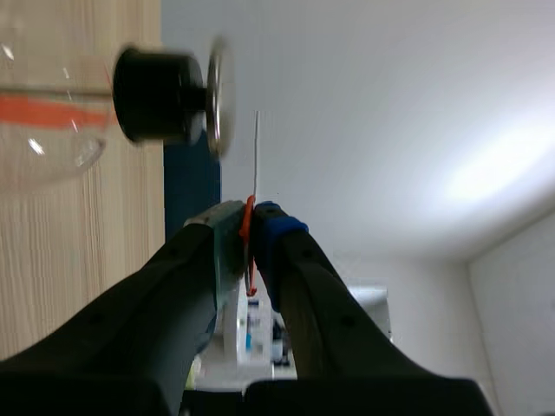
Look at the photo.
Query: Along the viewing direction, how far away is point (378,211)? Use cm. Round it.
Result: around 222 cm
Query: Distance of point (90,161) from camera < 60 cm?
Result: yes
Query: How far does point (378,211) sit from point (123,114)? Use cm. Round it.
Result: around 221 cm
